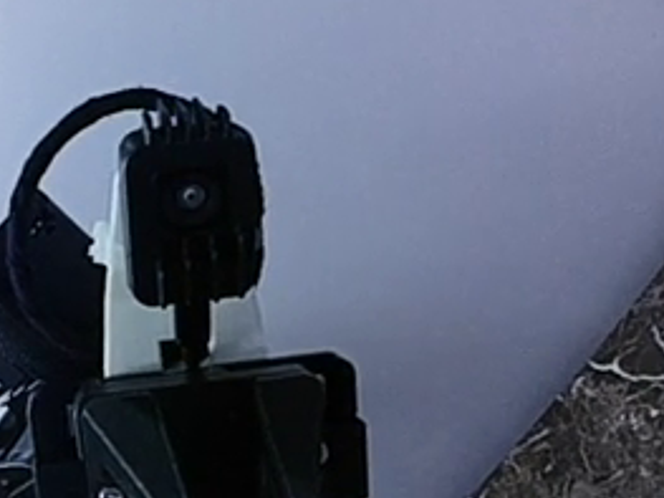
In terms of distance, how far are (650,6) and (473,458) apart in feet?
1.49

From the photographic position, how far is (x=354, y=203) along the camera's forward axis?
730mm

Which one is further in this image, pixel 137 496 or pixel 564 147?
pixel 564 147

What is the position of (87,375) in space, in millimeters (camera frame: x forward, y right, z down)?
(306, -90, 46)

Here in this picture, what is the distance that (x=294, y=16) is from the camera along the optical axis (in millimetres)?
703

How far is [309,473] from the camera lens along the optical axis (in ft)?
0.68

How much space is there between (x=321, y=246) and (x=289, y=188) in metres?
0.06

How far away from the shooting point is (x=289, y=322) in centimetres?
73.1

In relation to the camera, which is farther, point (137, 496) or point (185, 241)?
point (185, 241)

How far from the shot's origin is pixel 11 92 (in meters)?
0.67

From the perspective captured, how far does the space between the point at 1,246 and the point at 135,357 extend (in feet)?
0.26

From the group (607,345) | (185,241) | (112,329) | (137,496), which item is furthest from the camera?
(607,345)

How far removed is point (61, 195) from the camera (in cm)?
68.7

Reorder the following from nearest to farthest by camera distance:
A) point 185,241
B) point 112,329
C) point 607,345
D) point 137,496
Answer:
1. point 137,496
2. point 185,241
3. point 112,329
4. point 607,345

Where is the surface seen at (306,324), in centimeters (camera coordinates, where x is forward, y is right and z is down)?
(73.5, -2.1, 6.4)

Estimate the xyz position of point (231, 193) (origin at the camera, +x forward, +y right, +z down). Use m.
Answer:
(0.230, -0.027, -0.015)

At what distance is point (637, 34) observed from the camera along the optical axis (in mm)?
759

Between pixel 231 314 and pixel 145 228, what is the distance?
4.2 cm

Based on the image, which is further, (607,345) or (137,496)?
(607,345)

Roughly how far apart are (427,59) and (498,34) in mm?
70

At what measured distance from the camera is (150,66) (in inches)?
27.08

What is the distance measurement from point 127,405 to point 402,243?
1.735 ft

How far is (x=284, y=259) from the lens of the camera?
0.72 m
